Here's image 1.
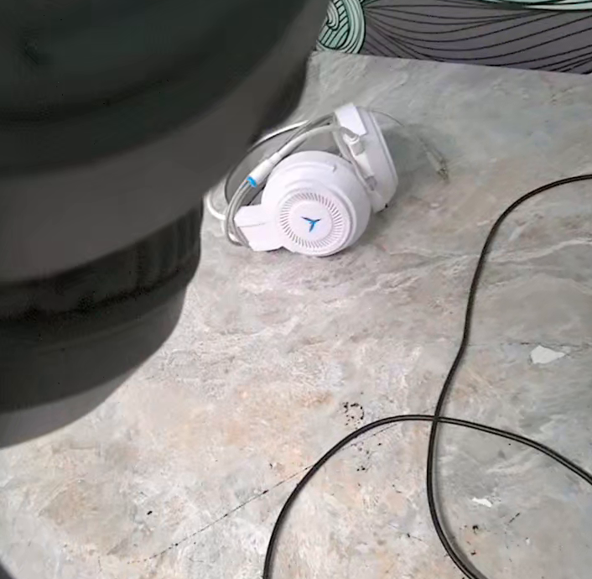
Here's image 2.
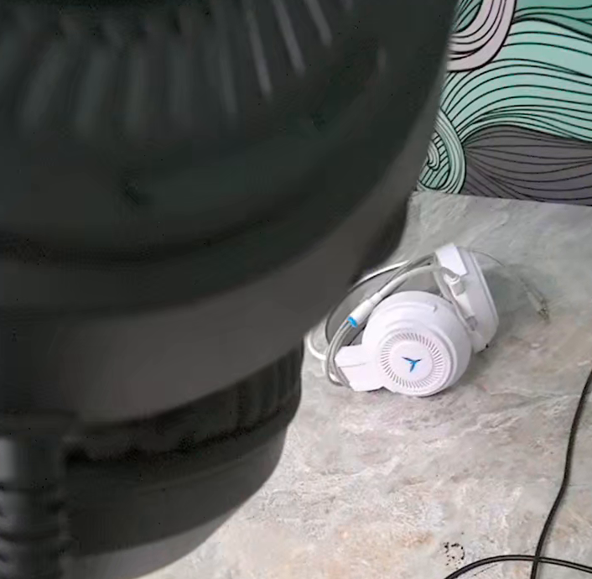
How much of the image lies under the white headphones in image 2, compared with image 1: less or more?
less
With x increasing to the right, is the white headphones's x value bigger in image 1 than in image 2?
no
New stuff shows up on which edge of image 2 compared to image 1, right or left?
left
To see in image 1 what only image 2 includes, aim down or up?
up
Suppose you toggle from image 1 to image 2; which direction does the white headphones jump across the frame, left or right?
right
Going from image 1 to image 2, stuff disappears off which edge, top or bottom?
bottom
